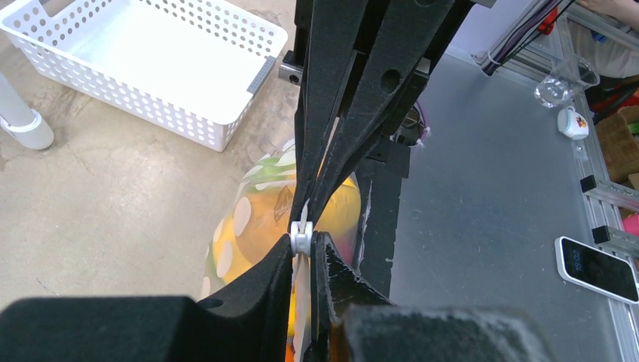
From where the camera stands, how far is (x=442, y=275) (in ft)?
1.551

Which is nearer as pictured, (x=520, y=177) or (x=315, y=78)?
(x=315, y=78)

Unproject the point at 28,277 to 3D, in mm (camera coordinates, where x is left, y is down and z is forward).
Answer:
(311, 98, 337)

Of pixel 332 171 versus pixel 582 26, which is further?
pixel 582 26

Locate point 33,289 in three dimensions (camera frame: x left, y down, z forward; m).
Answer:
(0.303, 0.110, 0.333)

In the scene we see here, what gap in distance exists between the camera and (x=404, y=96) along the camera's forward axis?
6.41 inches

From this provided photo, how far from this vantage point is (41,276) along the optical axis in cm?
34.0

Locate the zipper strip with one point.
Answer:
(301,302)

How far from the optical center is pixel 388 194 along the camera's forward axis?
1.670 ft

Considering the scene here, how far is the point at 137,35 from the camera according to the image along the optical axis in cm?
51.6

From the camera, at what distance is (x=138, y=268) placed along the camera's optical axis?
14.55 inches

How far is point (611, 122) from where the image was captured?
209.9cm

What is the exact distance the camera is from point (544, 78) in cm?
79.8

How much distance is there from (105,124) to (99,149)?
0.041 m

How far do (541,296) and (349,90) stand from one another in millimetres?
543

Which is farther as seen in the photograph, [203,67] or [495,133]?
[495,133]

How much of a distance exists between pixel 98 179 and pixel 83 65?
0.445 ft

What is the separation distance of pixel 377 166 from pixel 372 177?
0.024 m
